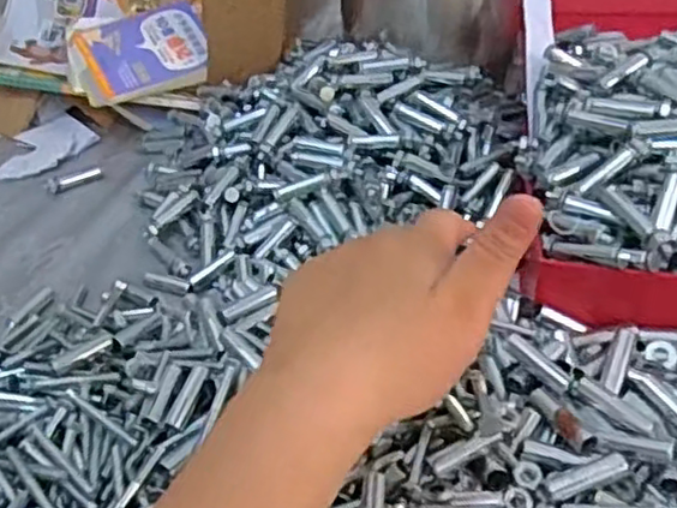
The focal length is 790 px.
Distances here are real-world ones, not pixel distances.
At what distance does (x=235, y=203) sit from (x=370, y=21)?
222mm

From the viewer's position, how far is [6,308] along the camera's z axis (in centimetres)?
55.9

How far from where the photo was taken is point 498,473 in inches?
15.99

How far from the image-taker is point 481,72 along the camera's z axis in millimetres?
693

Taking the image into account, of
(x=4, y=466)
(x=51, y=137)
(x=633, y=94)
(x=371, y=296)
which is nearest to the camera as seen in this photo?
(x=371, y=296)

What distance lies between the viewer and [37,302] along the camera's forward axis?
0.561 meters

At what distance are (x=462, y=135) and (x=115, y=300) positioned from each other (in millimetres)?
293

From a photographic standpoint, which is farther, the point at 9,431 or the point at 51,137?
the point at 51,137

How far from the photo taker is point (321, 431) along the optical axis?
273 millimetres

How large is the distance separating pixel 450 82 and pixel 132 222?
291mm

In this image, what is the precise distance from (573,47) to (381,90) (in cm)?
16.4

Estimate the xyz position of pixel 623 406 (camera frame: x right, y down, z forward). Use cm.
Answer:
(14.6, 7.8, 43.6)

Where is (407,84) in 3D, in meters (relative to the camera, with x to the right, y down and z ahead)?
(0.056, -0.141, 0.659)

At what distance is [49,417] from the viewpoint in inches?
17.68

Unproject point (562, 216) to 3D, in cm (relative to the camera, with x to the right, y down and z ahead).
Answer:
(13.5, -2.4, 49.9)

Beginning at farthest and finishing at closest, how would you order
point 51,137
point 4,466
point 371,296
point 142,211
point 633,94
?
point 51,137 > point 142,211 > point 633,94 > point 4,466 > point 371,296

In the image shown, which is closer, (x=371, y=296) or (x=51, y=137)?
(x=371, y=296)

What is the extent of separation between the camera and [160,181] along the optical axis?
2.212 feet

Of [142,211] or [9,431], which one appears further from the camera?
[142,211]

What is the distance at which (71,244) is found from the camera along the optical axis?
622mm

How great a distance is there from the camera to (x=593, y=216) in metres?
0.494

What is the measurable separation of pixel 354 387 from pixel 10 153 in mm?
567

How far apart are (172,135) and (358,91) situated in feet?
0.609
